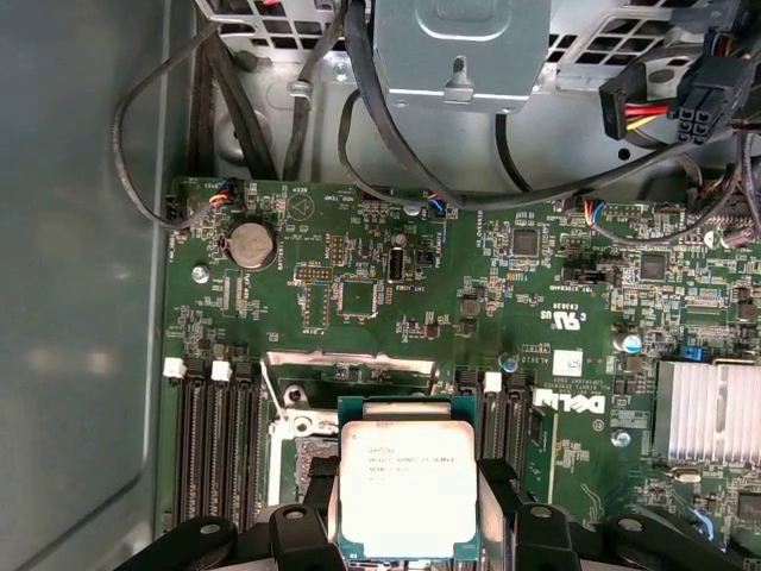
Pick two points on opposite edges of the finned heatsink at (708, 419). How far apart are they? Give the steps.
Real span ≈ 4.1 cm
Edge pixels: (707, 459), (710, 365)
Apparent span = √((710 − 707)² + (459 − 365)²) = 94 px
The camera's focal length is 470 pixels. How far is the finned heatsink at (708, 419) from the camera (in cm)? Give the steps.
Depth = focal length × real span ÷ apparent span = 470 × 4.1 ÷ 94 = 20.5 cm
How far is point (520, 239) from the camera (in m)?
0.21
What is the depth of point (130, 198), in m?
0.19
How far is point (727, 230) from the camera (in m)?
0.21
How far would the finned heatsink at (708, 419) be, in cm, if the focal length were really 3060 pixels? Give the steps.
Depth = focal length × real span ÷ apparent span = 3060 × 4.1 ÷ 94 = 133.5 cm
